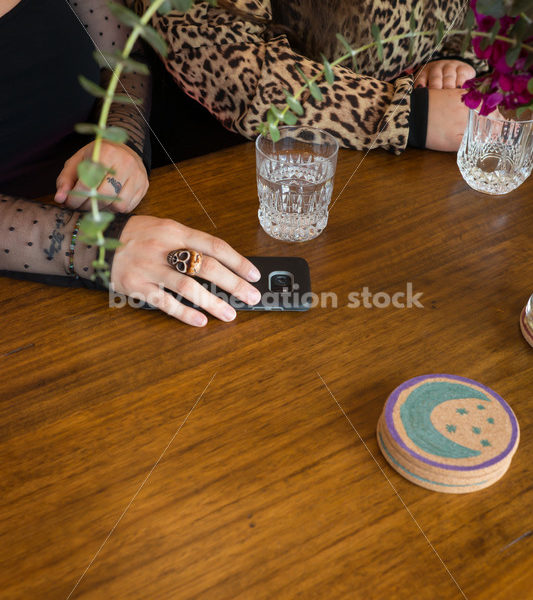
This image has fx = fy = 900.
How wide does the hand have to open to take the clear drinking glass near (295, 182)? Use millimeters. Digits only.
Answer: 68
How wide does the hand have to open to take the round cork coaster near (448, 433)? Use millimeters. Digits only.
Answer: 98
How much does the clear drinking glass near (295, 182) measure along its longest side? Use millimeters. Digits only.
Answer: 103
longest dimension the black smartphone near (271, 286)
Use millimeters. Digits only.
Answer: 142
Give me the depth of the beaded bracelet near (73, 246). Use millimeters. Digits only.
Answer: 779
